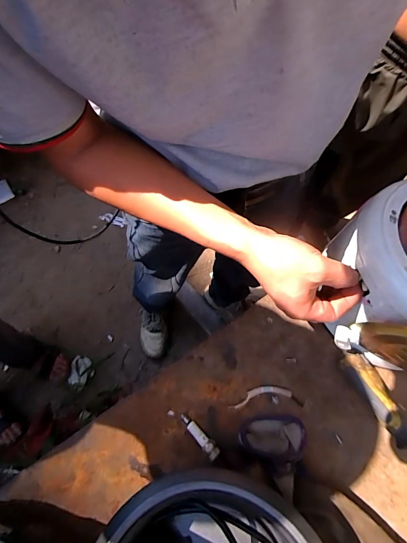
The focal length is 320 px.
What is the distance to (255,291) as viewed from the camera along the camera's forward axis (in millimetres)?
1260

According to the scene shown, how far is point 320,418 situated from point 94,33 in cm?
43.2

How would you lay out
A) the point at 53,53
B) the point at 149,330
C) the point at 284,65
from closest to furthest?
the point at 53,53, the point at 284,65, the point at 149,330

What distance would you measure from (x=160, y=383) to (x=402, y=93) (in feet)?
2.20

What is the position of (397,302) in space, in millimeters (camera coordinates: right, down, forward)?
(178, 25, 304)

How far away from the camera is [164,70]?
0.22 m

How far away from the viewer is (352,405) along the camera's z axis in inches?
15.84

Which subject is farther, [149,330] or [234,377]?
[149,330]

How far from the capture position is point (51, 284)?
1.32 m

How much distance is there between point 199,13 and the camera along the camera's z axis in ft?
0.60

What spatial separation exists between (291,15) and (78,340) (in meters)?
1.20

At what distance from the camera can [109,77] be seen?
0.704ft

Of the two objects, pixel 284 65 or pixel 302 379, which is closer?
pixel 284 65

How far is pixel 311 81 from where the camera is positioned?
25.9 cm

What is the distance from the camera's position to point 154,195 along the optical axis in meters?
0.32

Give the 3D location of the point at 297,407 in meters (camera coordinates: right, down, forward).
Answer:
(0.106, 0.152, 0.392)

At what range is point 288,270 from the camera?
0.978ft

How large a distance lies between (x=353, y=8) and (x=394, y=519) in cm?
47.2

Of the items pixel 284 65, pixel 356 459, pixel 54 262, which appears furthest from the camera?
pixel 54 262

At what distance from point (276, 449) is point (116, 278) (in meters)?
1.10

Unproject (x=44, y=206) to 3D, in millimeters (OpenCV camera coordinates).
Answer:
(-759, -315, 1445)

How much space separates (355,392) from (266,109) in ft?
1.12

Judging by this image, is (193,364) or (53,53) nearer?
(53,53)
